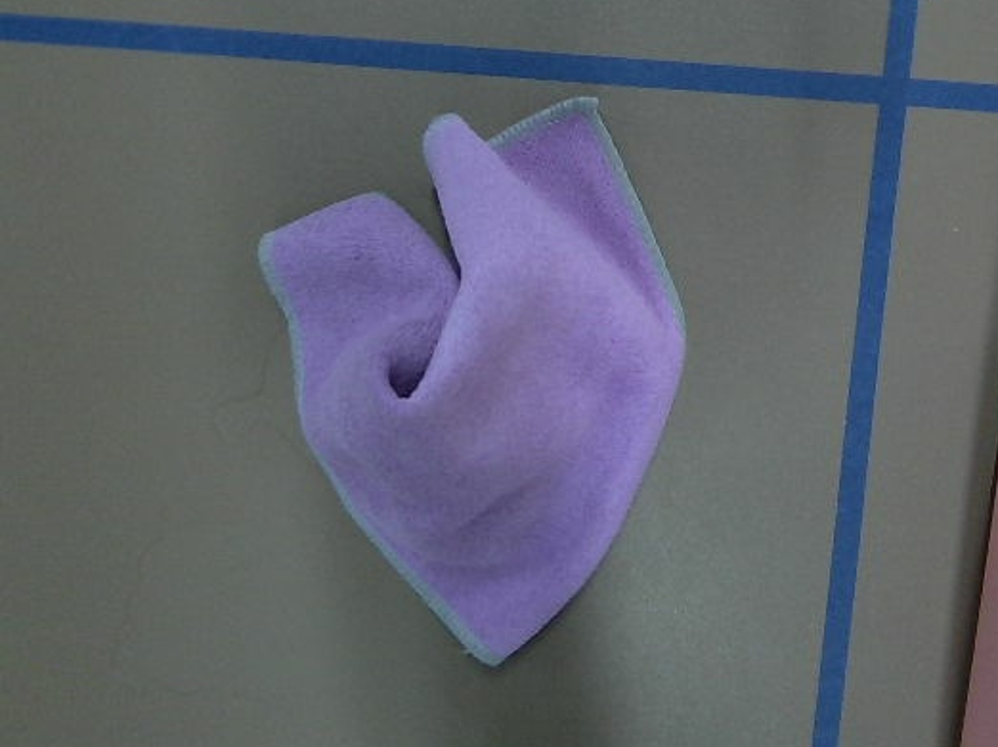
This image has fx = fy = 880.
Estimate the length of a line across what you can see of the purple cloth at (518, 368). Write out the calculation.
Physical size ≈ 14.6 cm
Opposite edges: (318, 455), (678, 300)
Size in pixels = sqrt((678 - 318)^2 + (455 - 300)^2) = 392 px
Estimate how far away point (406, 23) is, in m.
0.330
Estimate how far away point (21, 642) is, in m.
0.355
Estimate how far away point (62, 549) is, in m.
0.351
